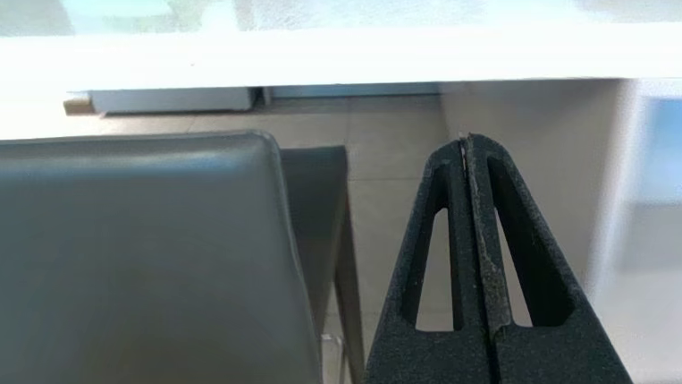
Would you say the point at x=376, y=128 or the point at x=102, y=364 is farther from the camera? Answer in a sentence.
Out of the point at x=376, y=128 and the point at x=102, y=364, the one further from the camera is the point at x=376, y=128.
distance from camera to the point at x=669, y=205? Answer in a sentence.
The depth of the point at x=669, y=205 is 850mm.
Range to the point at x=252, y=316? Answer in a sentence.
Along the camera's viewing axis, the point at x=252, y=316 is 489mm out.
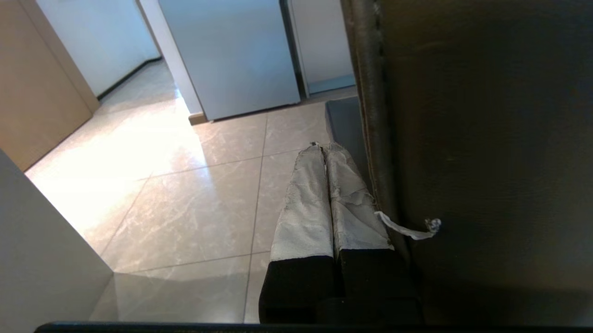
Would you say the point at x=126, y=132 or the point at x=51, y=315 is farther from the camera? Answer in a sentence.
Out of the point at x=126, y=132 and the point at x=51, y=315, the one further from the camera is the point at x=126, y=132.
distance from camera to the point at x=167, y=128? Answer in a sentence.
The depth of the point at x=167, y=128 is 2094mm.
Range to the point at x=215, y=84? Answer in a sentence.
Along the camera's viewing axis, the point at x=215, y=84 is 1832mm out.
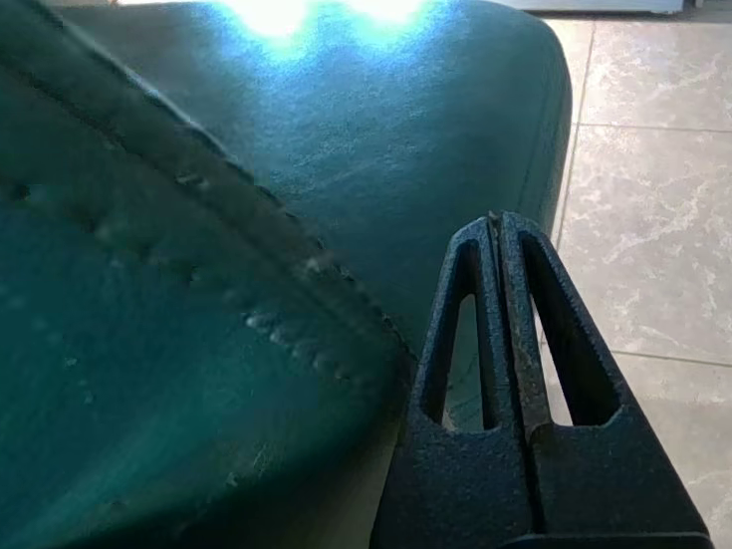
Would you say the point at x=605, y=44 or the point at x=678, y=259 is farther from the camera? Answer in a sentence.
Out of the point at x=605, y=44 and the point at x=678, y=259, the one further from the camera is the point at x=605, y=44.
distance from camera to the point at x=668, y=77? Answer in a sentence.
The depth of the point at x=668, y=77 is 1480mm.
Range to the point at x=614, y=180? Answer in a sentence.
Along the camera's viewing axis, the point at x=614, y=180 is 1268mm out.
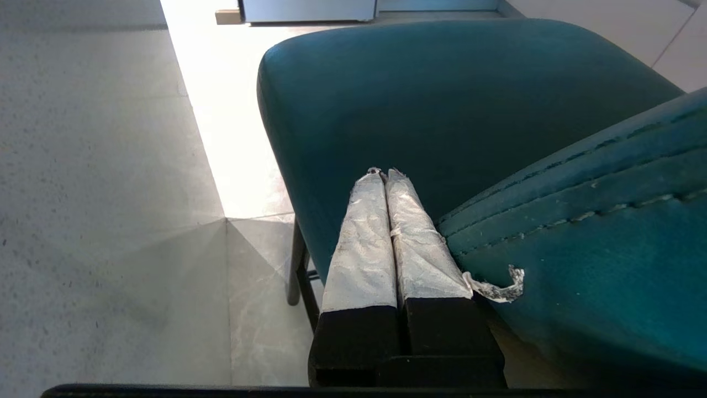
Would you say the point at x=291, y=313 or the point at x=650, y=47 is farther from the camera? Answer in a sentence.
Out of the point at x=291, y=313 and the point at x=650, y=47, the one further from the camera is the point at x=650, y=47.
